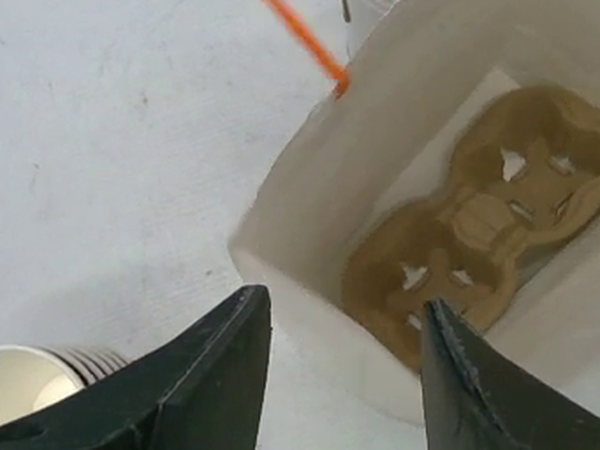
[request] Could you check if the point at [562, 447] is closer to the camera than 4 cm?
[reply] No.
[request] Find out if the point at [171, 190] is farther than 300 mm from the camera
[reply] Yes.
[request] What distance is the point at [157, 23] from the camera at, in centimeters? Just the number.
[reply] 55.9
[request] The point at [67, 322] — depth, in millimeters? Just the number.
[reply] 518
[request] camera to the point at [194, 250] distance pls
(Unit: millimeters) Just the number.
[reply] 519
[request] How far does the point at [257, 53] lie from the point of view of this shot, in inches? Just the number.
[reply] 21.5
